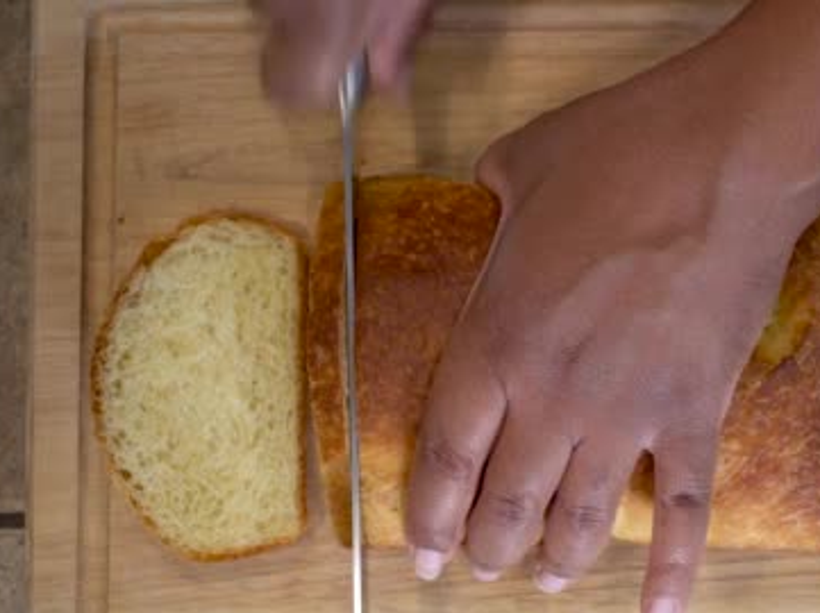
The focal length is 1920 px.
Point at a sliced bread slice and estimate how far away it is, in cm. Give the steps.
Pixel: (210, 387)
Edge pixels: (210, 559), (214, 214)
Apparent size = √((214 − 210)² + (559 − 214)²) = 345 px
Actual size ≈ 11.6 cm
Depth = focal length × actual size ÷ apparent size = 1920 × 11.6 ÷ 345 = 64.6 cm
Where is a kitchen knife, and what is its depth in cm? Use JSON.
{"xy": [348, 353], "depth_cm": 61.1}
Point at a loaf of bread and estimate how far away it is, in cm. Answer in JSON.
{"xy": [793, 409], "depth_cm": 62.3}
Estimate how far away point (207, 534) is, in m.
0.649
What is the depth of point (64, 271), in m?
0.664
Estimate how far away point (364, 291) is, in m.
0.618
